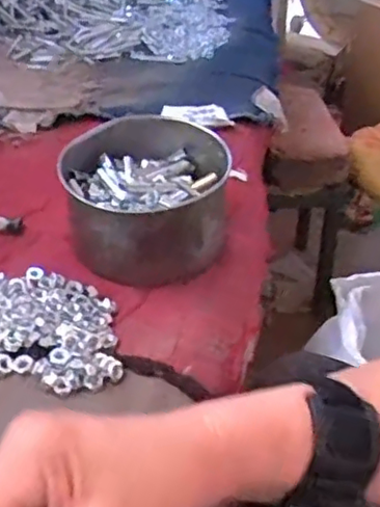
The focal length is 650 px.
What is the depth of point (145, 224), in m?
0.510
